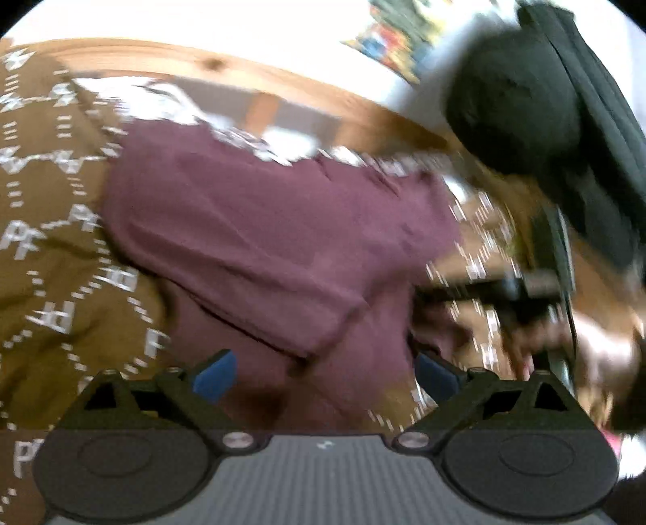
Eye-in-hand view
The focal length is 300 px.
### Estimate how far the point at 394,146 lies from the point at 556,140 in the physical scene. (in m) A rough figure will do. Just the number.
0.36

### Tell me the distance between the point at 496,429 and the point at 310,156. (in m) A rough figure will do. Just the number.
0.52

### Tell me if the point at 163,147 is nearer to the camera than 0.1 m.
no

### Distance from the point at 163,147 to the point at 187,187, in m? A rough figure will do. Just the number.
0.07

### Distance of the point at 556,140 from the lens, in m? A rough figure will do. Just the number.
0.35

